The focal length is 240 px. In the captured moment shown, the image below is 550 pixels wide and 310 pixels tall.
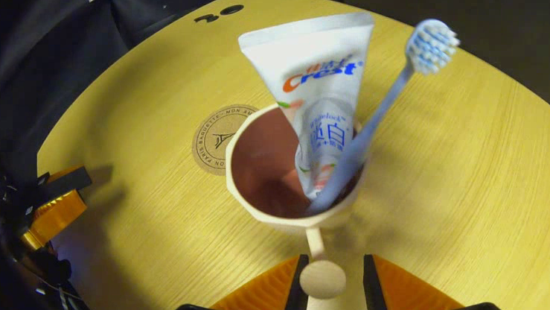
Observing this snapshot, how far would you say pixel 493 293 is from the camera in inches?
4.19

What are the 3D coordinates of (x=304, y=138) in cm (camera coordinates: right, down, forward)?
(1.3, -0.8, 10.2)

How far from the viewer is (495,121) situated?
0.182m

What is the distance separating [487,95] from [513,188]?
141mm

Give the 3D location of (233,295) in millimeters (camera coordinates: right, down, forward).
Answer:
(-25, 76, 97)

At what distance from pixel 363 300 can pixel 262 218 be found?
0.422 ft

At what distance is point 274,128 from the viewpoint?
150 mm

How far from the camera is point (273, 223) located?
0.107 meters

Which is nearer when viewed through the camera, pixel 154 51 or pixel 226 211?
pixel 226 211

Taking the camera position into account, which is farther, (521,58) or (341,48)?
(521,58)

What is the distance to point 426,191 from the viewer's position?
0.176 m

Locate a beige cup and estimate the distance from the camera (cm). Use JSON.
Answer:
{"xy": [275, 220], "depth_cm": 10.4}

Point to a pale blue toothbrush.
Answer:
(427,45)

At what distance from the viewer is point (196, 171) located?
0.820 ft

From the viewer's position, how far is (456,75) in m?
0.224

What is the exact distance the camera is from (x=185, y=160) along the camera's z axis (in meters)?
0.261

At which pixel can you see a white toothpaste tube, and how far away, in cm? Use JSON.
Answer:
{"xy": [312, 79], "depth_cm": 7.7}

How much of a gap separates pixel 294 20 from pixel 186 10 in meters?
0.513

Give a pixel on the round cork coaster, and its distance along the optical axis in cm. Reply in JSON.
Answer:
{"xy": [215, 138], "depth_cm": 26.4}

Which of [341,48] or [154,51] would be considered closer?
[341,48]

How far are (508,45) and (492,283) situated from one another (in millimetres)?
327
